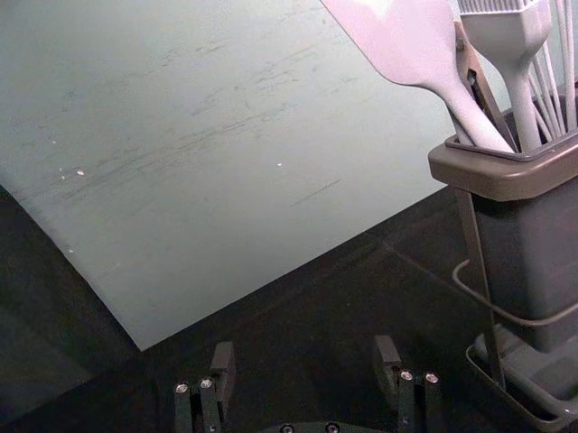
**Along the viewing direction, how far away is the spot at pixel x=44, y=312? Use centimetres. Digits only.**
56.3

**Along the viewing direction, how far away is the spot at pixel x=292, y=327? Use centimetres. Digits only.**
37.7

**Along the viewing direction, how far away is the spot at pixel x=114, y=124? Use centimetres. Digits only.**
58.8

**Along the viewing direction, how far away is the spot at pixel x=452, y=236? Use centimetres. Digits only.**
38.5

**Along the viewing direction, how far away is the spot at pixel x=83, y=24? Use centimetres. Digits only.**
53.4

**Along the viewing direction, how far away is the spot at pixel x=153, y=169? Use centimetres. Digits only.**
62.8

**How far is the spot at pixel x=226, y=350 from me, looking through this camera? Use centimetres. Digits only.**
17.0

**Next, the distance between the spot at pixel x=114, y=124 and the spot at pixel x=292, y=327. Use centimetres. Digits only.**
45.0

